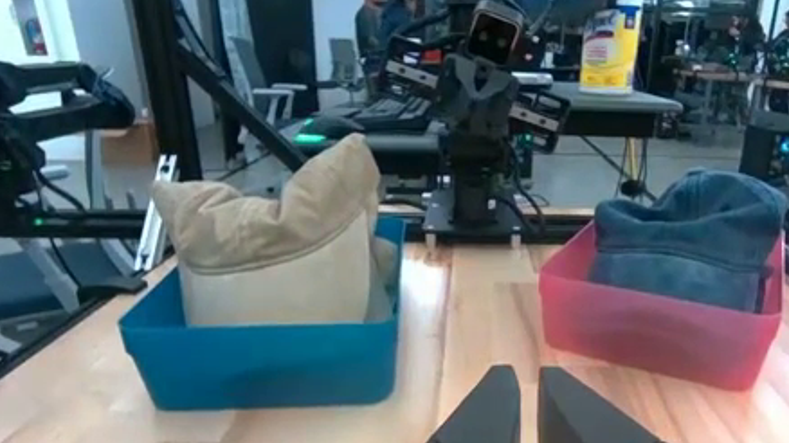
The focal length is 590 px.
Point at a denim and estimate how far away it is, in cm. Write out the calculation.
Position in the image: (685, 249)
Edge pixels: (595, 214), (773, 248)
Span in the image = √((773 - 595)² + (248 - 214)²) = 181 px
Physical span ≈ 15.9 cm
Distance = focal length · physical span / span in the image = 590 · 15.9 / 181 = 51.8 cm
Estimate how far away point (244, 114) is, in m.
0.705
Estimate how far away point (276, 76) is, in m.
4.539
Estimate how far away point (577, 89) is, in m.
1.190
